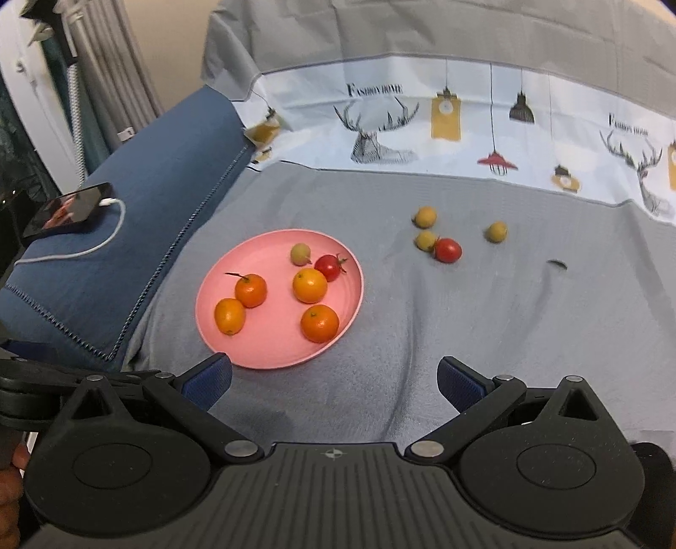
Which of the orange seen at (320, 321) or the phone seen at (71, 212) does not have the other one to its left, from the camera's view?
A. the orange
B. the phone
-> B. the phone
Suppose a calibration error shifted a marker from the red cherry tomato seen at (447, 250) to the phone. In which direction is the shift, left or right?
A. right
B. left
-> B. left
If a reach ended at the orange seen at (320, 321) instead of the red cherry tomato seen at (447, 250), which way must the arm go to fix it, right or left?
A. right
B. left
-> A. right
